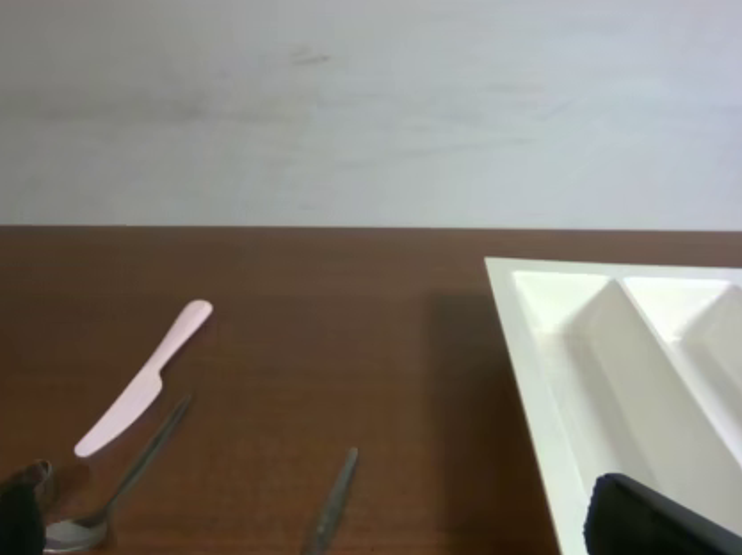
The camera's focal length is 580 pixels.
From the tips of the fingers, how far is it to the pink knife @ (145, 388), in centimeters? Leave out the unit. 31
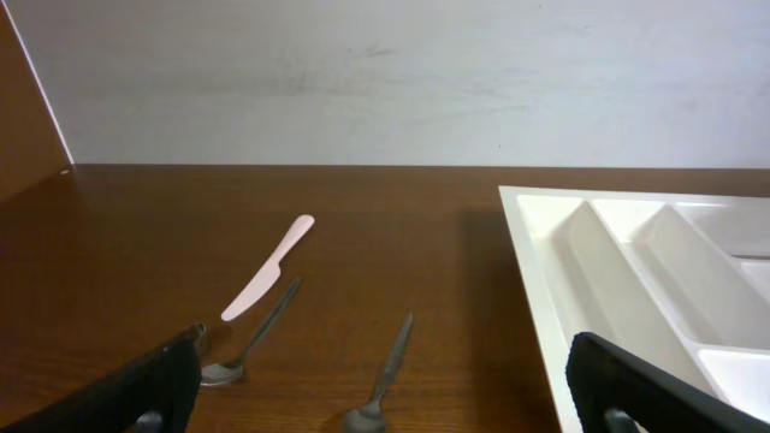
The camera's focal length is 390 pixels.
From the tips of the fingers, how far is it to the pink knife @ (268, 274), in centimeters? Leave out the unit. 31
